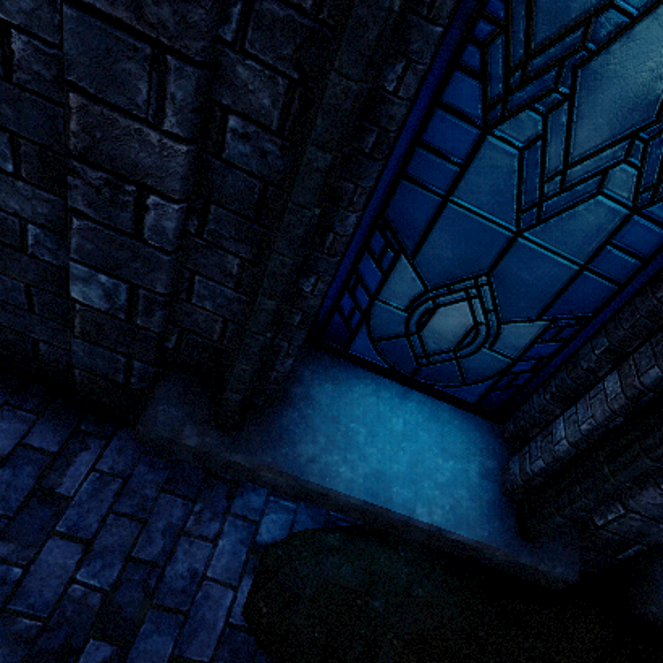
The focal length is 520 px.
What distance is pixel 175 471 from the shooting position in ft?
9.79

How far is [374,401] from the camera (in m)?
2.92

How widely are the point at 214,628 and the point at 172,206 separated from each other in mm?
1970

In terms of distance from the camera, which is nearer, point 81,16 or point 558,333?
point 81,16

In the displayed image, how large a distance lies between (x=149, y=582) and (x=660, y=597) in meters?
2.83

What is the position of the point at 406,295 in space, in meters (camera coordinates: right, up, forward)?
(0.39, 0.18, 2.62)

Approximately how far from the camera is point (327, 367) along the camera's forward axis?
9.70 ft

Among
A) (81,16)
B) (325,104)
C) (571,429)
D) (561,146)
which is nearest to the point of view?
(325,104)

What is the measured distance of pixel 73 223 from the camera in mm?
2182

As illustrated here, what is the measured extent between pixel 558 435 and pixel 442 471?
2.15 feet

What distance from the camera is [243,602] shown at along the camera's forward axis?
2.60 meters

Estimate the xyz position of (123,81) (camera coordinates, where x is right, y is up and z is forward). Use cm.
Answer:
(-63, 77, 177)

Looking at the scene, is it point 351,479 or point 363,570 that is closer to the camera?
point 351,479

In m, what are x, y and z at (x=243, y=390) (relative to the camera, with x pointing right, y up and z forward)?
(-0.38, -0.27, 2.31)

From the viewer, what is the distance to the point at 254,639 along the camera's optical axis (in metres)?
2.50

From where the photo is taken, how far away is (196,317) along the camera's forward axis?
2472mm

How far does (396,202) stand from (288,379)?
43.4 inches

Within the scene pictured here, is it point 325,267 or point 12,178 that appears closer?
point 325,267

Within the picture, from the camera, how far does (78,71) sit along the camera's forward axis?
5.85 ft

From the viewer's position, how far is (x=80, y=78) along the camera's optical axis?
1.79 meters

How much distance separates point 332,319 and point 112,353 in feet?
3.63

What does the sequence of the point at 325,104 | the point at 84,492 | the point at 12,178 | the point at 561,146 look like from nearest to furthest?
the point at 325,104 < the point at 561,146 < the point at 12,178 < the point at 84,492

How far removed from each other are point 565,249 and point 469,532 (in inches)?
59.4
